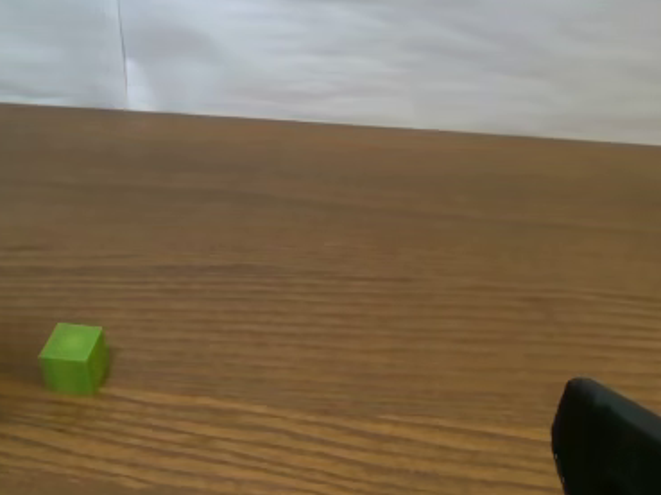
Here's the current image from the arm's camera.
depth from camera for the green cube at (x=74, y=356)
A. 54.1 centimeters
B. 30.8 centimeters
B
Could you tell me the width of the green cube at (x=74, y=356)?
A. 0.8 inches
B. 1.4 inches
B
